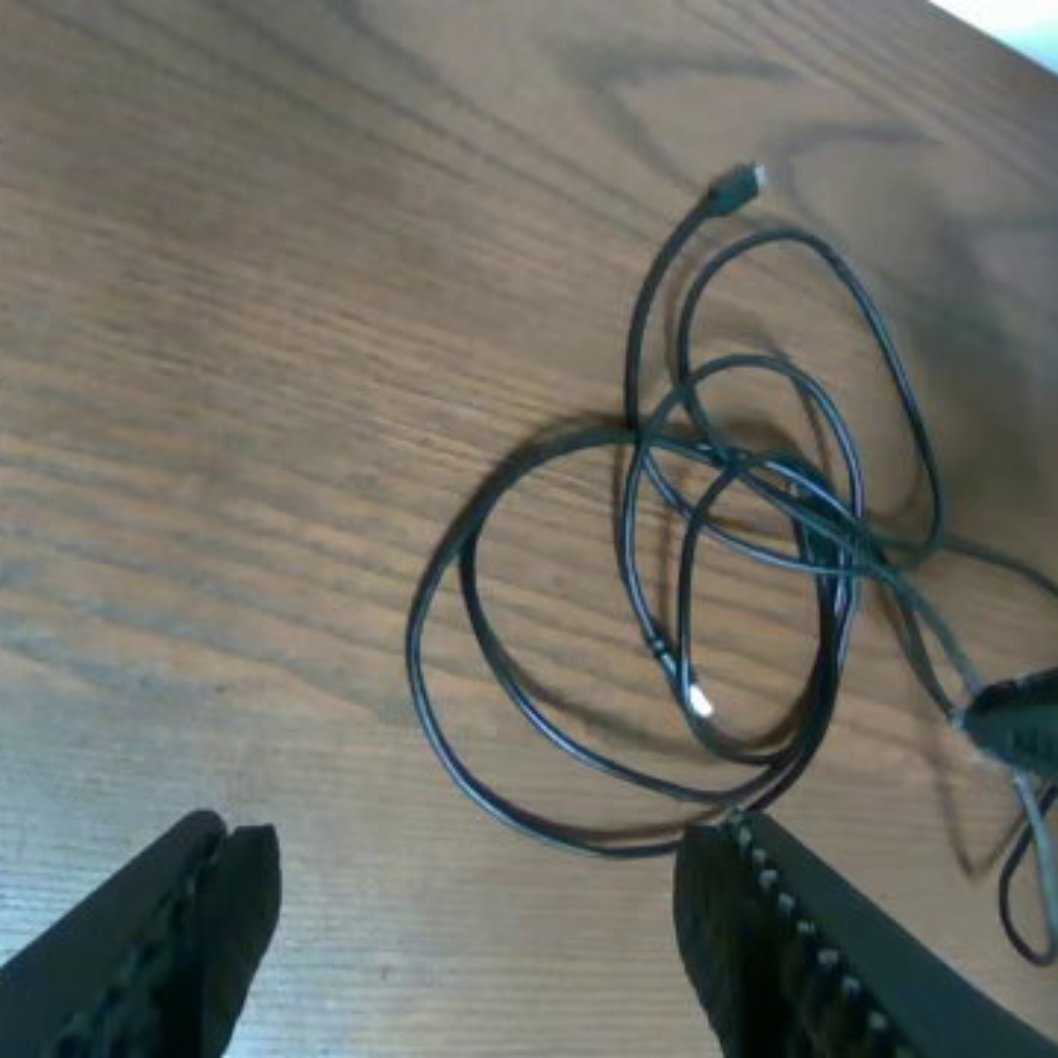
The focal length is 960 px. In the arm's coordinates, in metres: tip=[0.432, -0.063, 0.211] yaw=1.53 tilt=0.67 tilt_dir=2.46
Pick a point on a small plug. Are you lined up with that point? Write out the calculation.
Small plug: pixel (739, 186)
Spot straight below the gripper: (167, 677)
Error right in the image ~ 0.213 m
Error up in the image ~ 0.193 m
Image right, in the arm's axes = (cos(yaw), sin(yaw)) = (cos(1.53), sin(1.53)) = (0.041, 0.999)
Image up, in the arm's axes = (-sin(yaw), cos(yaw)) = (-0.999, 0.041)
Move = error right * image right + error up * image up = 0.213 * (0.041, 0.999) + 0.193 * (-0.999, 0.041) = (-0.184, 0.221) m
Goal = tip + move = (0.432, -0.063) + (-0.184, 0.221) = (0.248, 0.158) m
Distance to move = sqrt((-0.184)**2 + 0.221**2) = 0.288 m
Lined up (within 0.02 m)? 0.288 >= 0.02, so no
